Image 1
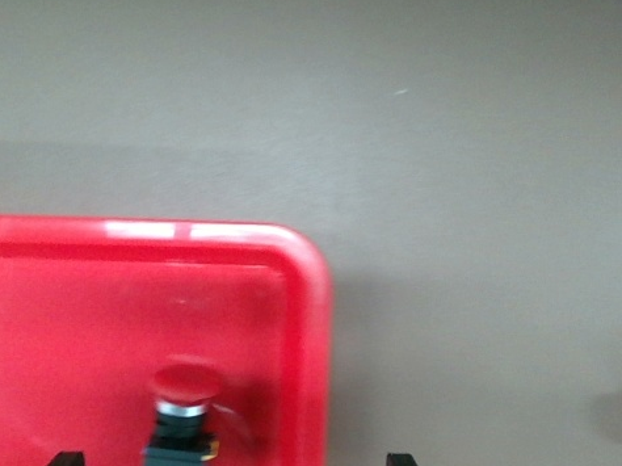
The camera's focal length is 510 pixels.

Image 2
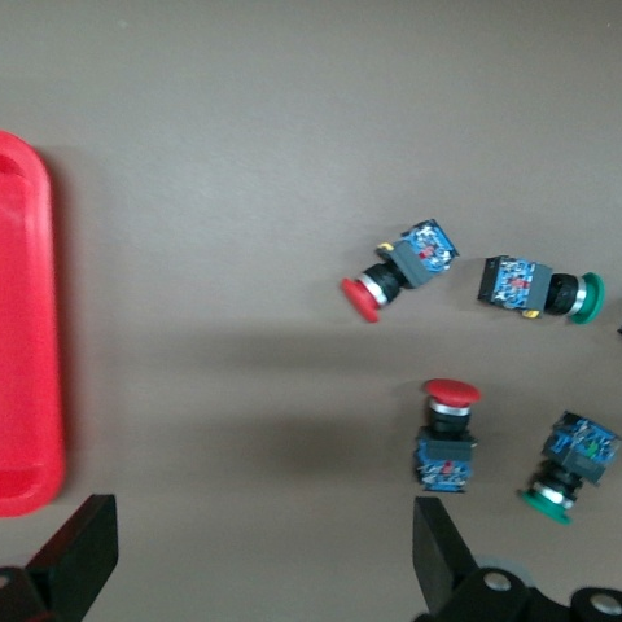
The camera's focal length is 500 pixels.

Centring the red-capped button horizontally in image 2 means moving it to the left.
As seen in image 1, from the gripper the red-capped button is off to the left.
